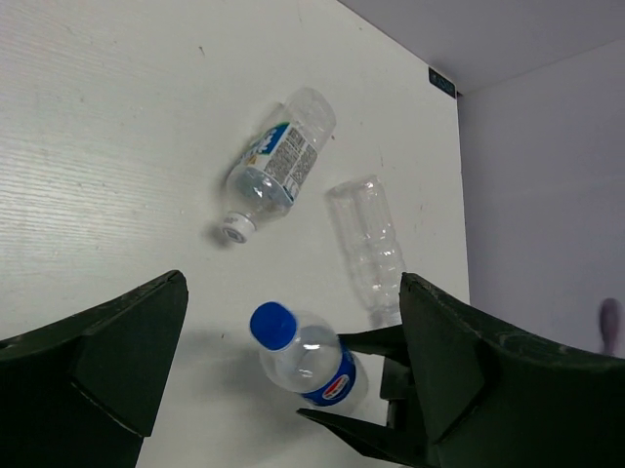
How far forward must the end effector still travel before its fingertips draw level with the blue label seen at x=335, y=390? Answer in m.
0.018 metres
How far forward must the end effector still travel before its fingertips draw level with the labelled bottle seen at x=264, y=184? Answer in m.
0.194 metres
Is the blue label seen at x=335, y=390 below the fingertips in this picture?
yes
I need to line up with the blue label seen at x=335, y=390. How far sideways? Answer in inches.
1.2 inches to the right
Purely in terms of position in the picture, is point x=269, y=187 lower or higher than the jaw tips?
higher
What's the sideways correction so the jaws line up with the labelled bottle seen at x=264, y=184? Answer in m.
0.036 metres to the left
